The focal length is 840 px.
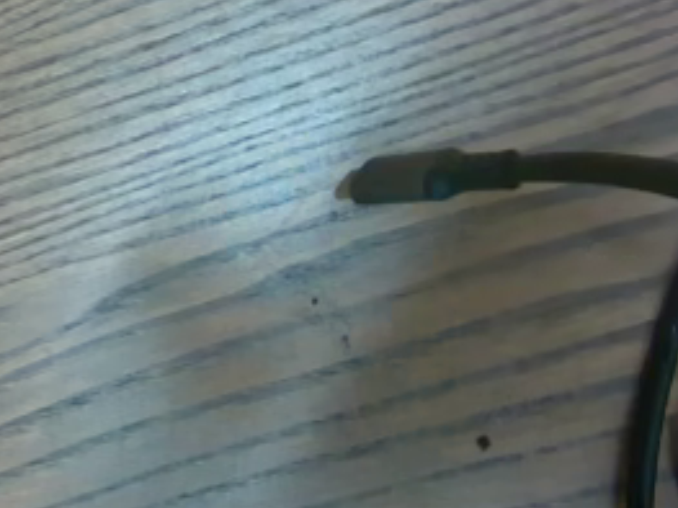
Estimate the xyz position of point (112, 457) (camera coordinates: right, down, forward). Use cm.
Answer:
(-5.4, 4.9, 19.5)

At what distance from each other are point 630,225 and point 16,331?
0.448 feet

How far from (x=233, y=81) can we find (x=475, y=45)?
0.05 meters

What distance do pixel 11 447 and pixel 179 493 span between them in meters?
0.04

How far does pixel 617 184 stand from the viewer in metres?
0.18

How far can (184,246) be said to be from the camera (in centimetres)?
19.0

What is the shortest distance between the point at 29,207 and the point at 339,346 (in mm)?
79

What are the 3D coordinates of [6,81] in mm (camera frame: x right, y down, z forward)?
(-78, -41, 187)

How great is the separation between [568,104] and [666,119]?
18mm

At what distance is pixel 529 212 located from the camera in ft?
0.61

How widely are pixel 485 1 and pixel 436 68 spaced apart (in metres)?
0.02

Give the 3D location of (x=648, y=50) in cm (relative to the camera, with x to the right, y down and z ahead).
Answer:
(5.9, -4.0, 18.3)

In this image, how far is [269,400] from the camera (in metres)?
0.19

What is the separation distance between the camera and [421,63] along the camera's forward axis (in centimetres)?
18.4

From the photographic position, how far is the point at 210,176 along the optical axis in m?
0.19

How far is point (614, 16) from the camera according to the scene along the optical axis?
0.18 metres

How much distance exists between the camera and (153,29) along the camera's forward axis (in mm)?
185

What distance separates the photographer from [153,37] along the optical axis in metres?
0.18
